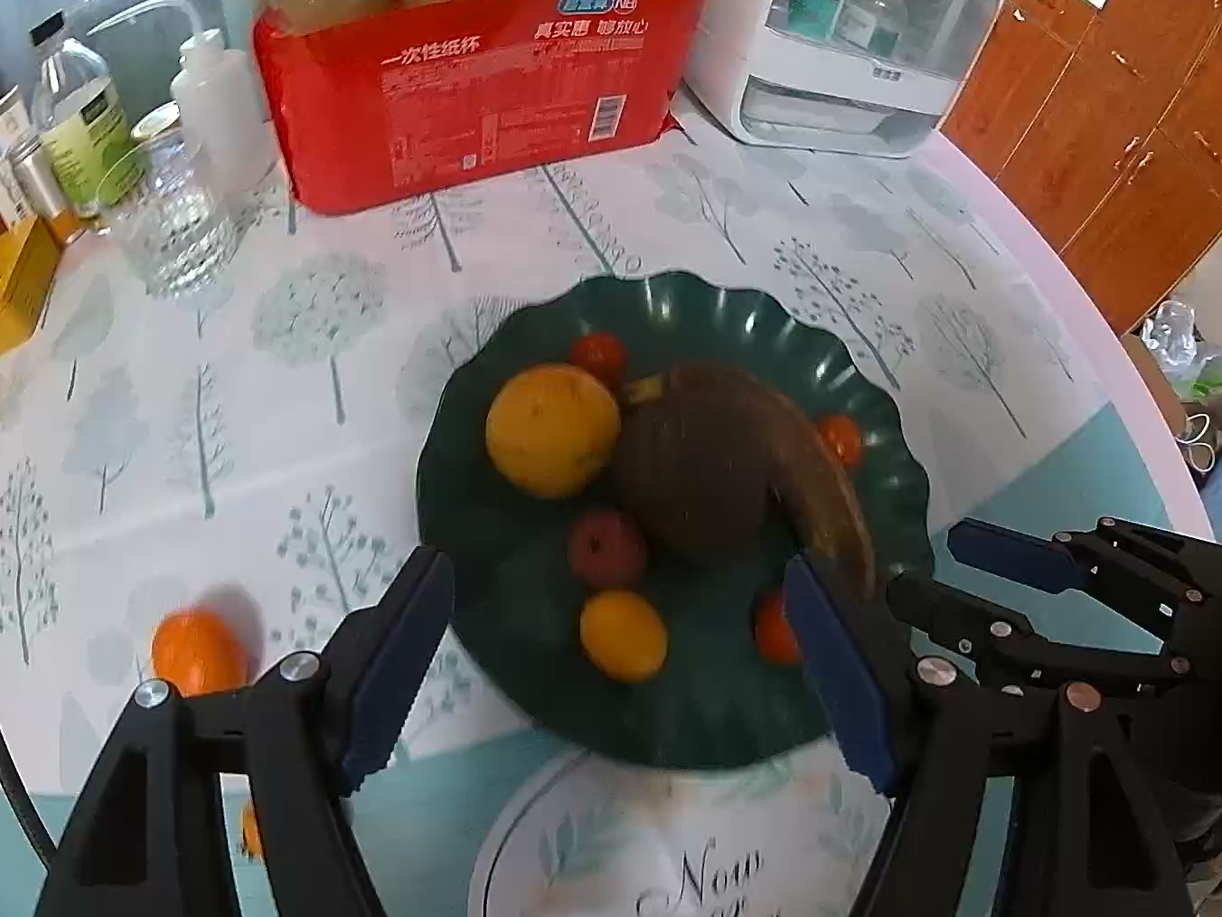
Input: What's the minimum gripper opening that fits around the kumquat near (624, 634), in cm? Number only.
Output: 3.4
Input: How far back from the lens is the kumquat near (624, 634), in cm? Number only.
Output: 19.5
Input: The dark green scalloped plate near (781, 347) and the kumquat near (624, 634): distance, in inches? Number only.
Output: 6.9
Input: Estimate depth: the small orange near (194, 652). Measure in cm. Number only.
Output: 15.8
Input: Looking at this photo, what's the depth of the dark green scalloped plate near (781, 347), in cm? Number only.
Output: 29.0
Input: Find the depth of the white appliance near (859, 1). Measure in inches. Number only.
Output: 12.3
